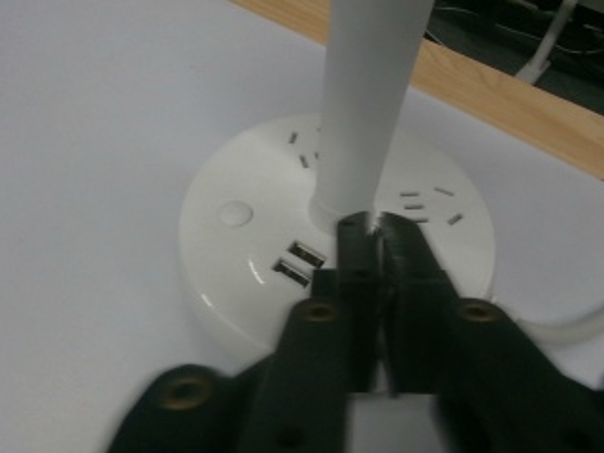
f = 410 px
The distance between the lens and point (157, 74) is 24.4 cm.
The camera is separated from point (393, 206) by 15.1 cm.
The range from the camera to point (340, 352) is 6.2 cm.
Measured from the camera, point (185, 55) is 25.7 cm away.
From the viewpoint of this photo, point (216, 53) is 26.0 cm away.
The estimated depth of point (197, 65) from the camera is 25.1 cm.
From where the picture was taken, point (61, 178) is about 19.3 cm away.
